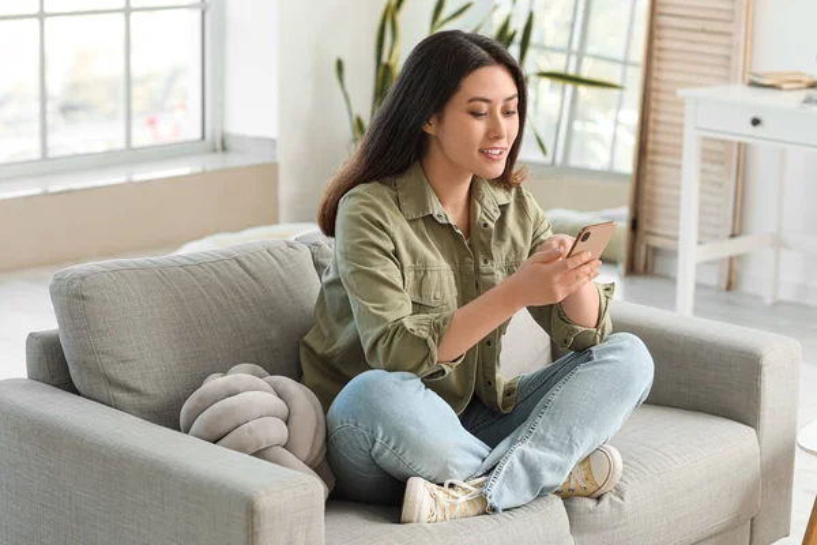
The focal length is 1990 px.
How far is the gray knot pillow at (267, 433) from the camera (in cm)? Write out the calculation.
Edges: (179, 413), (333, 478)
Physical size ≈ 25.8 cm
Size in pixels = sqrt((333 - 179)^2 + (478 - 413)^2) = 167 px
Depth = focal length * physical size / size in pixels = 1990 * 25.8 / 167 = 307.4 cm
